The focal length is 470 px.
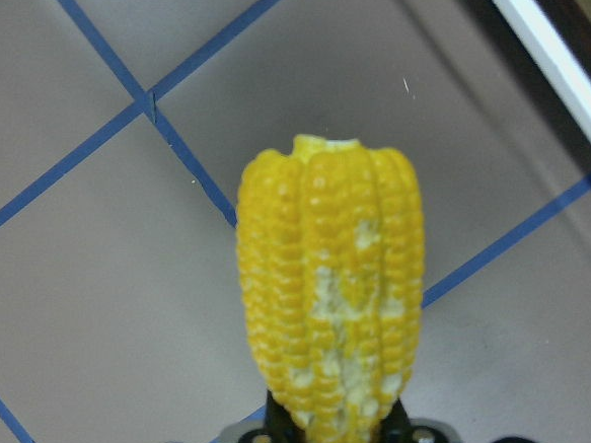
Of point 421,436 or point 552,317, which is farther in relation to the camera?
point 552,317

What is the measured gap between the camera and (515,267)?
345 mm

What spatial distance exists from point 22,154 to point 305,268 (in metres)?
0.314

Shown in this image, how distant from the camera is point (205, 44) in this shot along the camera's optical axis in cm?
33.7

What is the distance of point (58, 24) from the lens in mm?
338

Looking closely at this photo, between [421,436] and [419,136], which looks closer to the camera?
[421,436]

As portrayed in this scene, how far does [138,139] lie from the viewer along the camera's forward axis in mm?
343

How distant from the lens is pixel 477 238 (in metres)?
0.344

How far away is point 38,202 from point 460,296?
1.054 ft

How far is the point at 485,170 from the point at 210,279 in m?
0.216

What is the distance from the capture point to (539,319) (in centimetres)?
34.8

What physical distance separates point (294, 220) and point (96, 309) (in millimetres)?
291

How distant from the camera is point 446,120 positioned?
0.338 meters

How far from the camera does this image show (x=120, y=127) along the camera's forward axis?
343mm

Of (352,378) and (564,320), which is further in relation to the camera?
(564,320)

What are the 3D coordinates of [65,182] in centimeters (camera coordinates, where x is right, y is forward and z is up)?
(-17.0, 34.7, 2.8)

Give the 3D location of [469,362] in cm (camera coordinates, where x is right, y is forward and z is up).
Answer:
(13.0, 35.1, -10.6)

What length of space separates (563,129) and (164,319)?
0.322 m

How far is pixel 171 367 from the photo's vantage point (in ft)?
1.168

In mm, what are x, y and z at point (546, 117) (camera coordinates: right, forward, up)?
(179, 336, 74)

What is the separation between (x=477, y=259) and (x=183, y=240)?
8.54 inches
